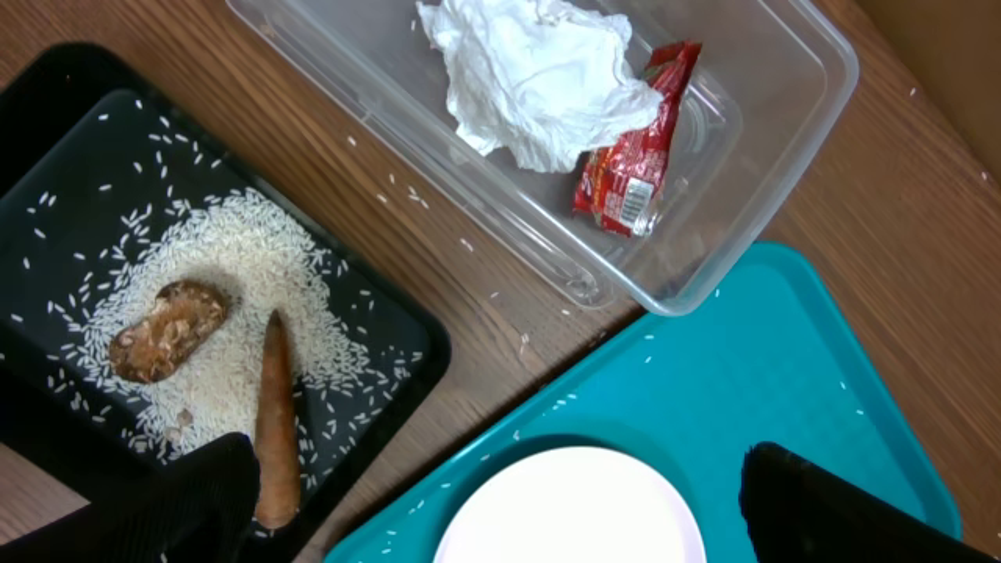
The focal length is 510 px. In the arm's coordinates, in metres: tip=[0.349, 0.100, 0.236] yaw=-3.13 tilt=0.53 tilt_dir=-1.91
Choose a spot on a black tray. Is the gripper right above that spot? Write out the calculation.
Black tray: at (64, 150)
Spot straight below the gripper: (426, 347)
Error right in the picture: about -0.210 m
Error up in the picture: about 0.114 m
Picture right, in the arm's axes = (cos(yaw), sin(yaw)) = (cos(-3.13), sin(-3.13)) = (-1.000, -0.012)
Picture up, in the arm's axes = (-sin(yaw), cos(yaw)) = (0.012, -1.000)
Move = error right * picture right + error up * picture up = -0.210 * (-1.000, -0.012) + 0.114 * (0.012, -1.000) = (0.211, -0.111) m
Target = tip + move = (0.349, 0.100) + (0.211, -0.111) = (0.560, -0.011) m
Distance to move = sqrt(0.211^2 + (-0.111)^2) = 0.238 m
Lined up (within 0.02 m)? 0.238 >= 0.02, so no
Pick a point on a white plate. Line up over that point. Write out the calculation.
White plate: at (582, 507)
Spot straight below the gripper: (426, 347)
Error right in the picture: about 0.106 m
Error up in the picture: about -0.107 m
Picture right, in the arm's axes = (cos(yaw), sin(yaw)) = (cos(-3.13), sin(-3.13)) = (-1.000, -0.012)
Picture up, in the arm's axes = (-sin(yaw), cos(yaw)) = (0.012, -1.000)
Move = error right * picture right + error up * picture up = 0.106 * (-1.000, -0.012) + (-0.107) * (0.012, -1.000) = (-0.107, 0.106) m
Target = tip + move = (0.349, 0.100) + (-0.107, 0.106) = (0.242, 0.206) m
Distance to move = sqrt((-0.107)^2 + 0.106^2) = 0.151 m
Already lined up (within 0.02 m)? 0.151 >= 0.02, so no
